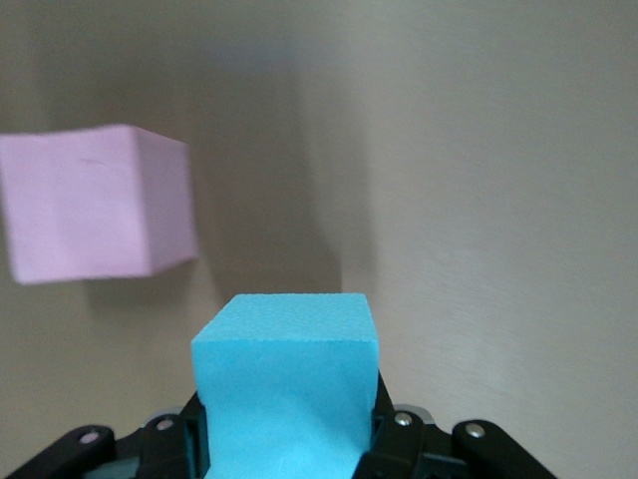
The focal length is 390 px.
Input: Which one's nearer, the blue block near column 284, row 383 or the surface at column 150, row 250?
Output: Going with the blue block near column 284, row 383.
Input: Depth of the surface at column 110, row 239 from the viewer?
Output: Looks like 16.1 cm.
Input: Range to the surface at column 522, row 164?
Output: Its depth is about 19.8 cm.
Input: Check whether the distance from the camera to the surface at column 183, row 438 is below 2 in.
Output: No
